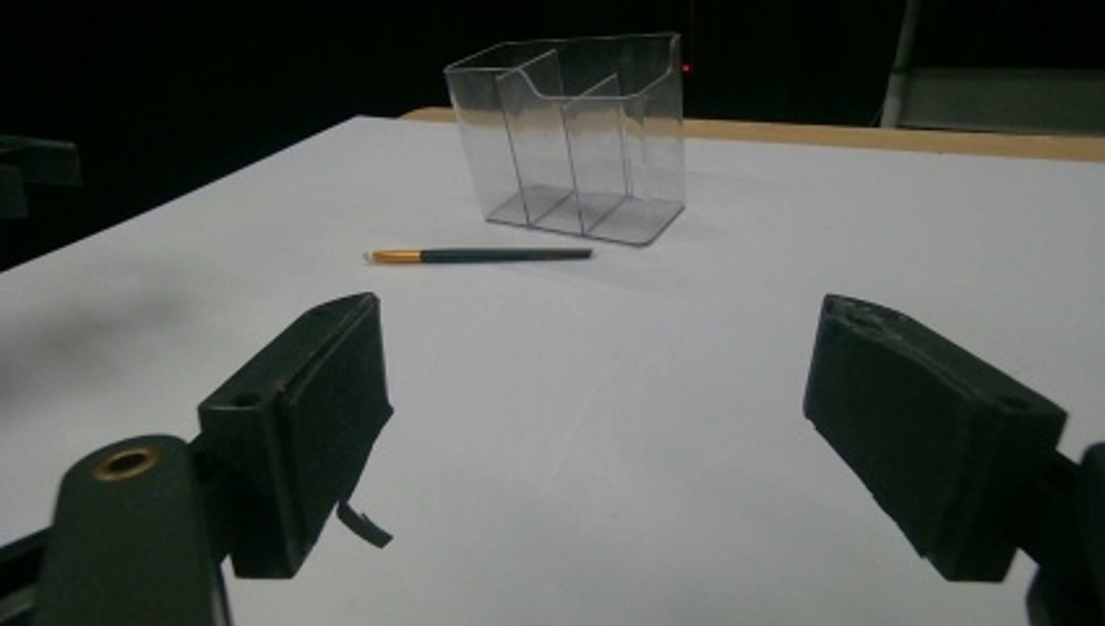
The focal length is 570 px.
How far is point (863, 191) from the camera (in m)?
0.34
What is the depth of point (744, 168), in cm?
39.0
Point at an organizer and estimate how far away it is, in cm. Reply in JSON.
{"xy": [566, 103], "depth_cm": 29.6}
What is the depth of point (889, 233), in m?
0.30
